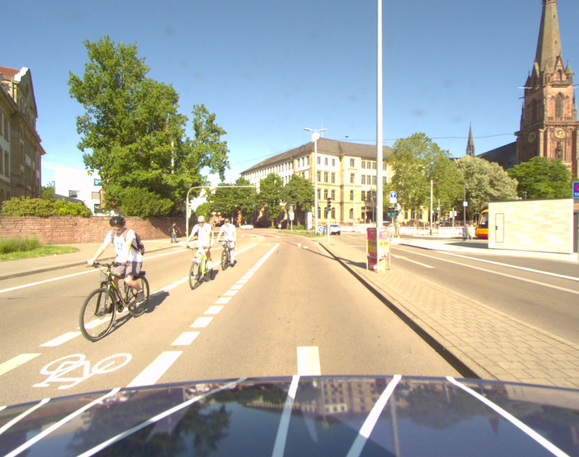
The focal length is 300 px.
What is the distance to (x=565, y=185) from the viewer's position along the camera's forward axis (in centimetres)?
7142

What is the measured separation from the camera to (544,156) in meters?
77.6

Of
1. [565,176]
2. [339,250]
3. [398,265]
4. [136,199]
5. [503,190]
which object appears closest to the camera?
[398,265]

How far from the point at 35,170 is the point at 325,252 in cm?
5515

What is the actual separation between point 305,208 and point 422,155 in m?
28.3

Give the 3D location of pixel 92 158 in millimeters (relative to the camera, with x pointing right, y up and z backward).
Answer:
(-21158, 7544, -32919)

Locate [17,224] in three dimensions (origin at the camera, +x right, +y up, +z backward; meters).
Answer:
(-18.57, 0.27, -21.04)

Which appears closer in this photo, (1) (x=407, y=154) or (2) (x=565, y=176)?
(1) (x=407, y=154)

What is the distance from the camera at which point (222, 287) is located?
327 inches

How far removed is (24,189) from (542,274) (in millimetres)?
54282

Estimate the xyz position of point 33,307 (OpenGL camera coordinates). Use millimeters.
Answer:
(-5568, -1732, -6705)

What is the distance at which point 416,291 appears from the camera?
6602 mm

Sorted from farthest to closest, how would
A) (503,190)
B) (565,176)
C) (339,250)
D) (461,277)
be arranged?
1. (565,176)
2. (503,190)
3. (339,250)
4. (461,277)

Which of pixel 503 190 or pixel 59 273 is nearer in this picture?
pixel 59 273

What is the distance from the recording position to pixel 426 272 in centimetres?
998

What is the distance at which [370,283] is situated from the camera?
7.59 meters

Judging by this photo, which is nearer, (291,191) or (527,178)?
(291,191)

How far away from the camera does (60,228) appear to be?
23.0m

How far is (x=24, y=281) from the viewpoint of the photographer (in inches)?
397

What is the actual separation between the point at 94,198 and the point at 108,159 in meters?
52.5

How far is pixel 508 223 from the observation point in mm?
16624

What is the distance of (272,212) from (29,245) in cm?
6250

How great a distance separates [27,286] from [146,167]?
24.3 m
